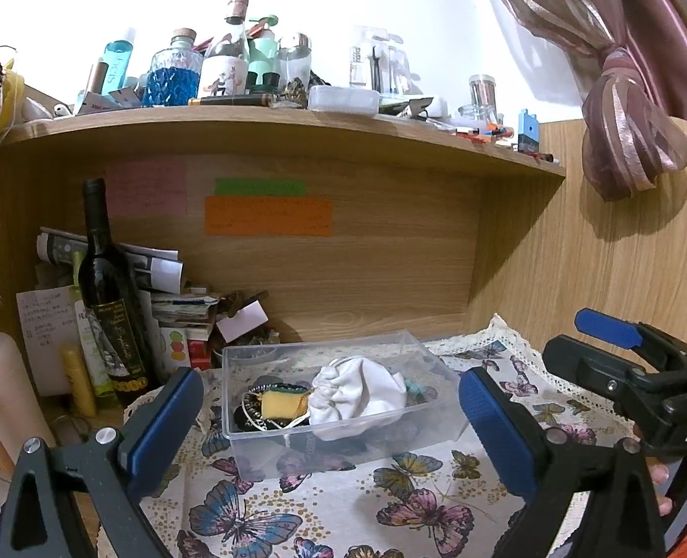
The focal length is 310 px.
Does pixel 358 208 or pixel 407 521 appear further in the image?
pixel 358 208

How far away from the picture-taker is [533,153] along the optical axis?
1.143 ft

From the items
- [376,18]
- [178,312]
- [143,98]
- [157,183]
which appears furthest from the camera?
[376,18]

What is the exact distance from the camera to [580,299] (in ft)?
1.227

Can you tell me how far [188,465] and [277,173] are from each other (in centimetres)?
42.3

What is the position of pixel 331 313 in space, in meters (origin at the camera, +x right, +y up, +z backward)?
(-0.022, -0.062, -0.556)

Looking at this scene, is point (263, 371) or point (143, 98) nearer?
point (143, 98)

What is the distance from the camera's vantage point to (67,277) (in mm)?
274

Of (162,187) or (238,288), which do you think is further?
(238,288)

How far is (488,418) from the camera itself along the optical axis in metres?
0.084

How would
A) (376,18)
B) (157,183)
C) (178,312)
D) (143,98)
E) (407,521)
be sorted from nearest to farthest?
(407,521)
(143,98)
(178,312)
(157,183)
(376,18)

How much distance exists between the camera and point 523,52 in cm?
43.5

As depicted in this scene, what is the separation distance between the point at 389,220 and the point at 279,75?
12.25 inches

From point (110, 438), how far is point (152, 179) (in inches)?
18.11

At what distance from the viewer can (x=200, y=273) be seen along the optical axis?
465 millimetres

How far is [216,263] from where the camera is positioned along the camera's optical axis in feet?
1.542

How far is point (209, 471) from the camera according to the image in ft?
0.796

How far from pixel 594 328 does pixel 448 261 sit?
44.1 centimetres

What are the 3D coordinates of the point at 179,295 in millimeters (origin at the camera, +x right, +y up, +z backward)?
(-217, -21, -371)

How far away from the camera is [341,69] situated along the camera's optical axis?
0.458 m

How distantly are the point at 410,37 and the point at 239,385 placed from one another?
70.5 centimetres

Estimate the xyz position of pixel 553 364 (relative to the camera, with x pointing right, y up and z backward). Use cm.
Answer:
(9.9, -4.0, -11.7)

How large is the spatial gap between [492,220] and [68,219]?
783mm
